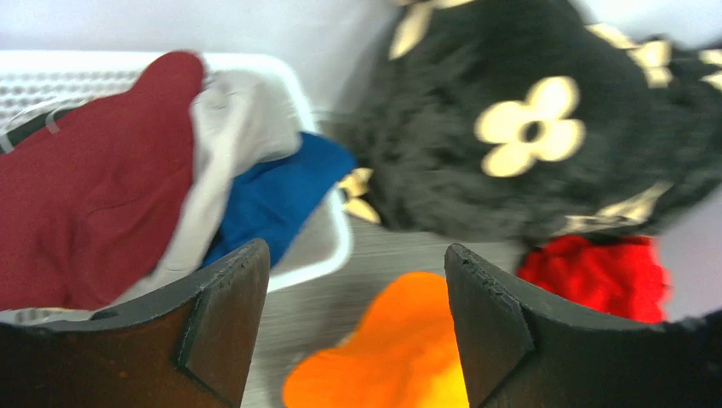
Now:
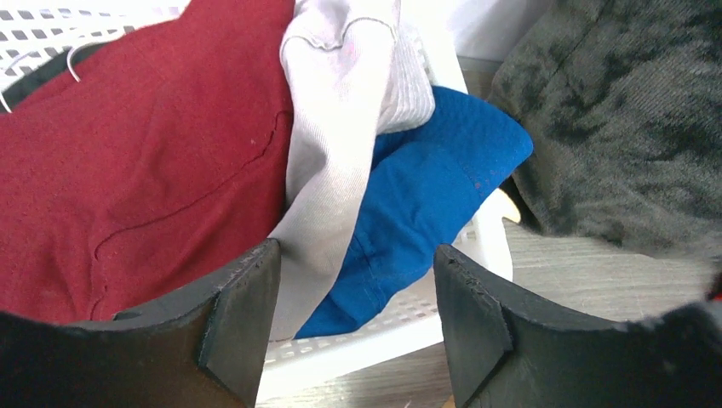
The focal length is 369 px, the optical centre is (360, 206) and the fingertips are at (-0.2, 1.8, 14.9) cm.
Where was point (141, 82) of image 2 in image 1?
[103, 130]
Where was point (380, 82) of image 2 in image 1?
[247, 126]
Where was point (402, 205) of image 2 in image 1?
[274, 198]
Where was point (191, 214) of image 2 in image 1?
[138, 203]
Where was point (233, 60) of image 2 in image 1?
[164, 117]
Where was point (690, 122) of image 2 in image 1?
[444, 146]
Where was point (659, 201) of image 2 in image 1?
[446, 196]
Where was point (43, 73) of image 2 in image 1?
[27, 129]
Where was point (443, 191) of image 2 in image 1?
[298, 189]
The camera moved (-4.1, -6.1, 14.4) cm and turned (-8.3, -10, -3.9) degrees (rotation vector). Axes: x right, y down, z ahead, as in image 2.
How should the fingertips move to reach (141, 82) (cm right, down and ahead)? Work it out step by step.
Same point in image 1: (103, 130)
Lens distortion: small
Without the rotation = (103, 130) rotated by (8.3, 10, 3.9) degrees = (188, 68)
Parallax in x = 188 - 141 = 47 px
Pixels from centre = 188 - 360 = -172 px
Depth = (focal length * move right - pixels from centre * move ahead) / parallax = (369 * (-4.1) - (-172) * 14.4) / 47 = (-1512.9 - (-2476.8)) / 47 = 963.9 / 47 = 20.5 cm
Right of the camera ~ -12.3 cm
Down from the camera ~ -7.0 cm
Offset = (right, down, depth) - fingertips = (-12.3, -7.0, 20.5) - (-0.2, 1.8, 14.9) = (-12.1, -8.8, 5.6) cm
Would the fingertips close on that exact spot? no
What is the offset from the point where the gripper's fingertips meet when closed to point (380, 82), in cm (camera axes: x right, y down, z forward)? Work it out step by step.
Same point in image 1: (247, 126)
Lens distortion: small
Without the rotation = (247, 126) rotated by (8.3, 10, 3.9) degrees = (319, 66)
Parallax in x = 319 - 380 = -61 px
Pixels from centre = 319 - 360 = -41 px
Depth = (focal length * move right - pixels from centre * move ahead) / parallax = (369 * (-4.1) - (-41) * 14.4) / (-61) = (-1512.9 - (-590.4)) / (-61) = -922.5 / (-61) = 15.1 cm
Right of the camera = (x - centre x) * depth / focal length = (380 - 360) * 15.1 / 369 = 0.8 cm
Down from the camera = (y - centre y) * depth / focal length = (82 - 206) * 15.1 / 369 = -5.1 cm
Offset = (right, down, depth) - fingertips = (0.8, -5.1, 15.1) - (-0.2, 1.8, 14.9) = (1.0, -6.9, 0.2) cm
Would the fingertips close on that exact spot? no
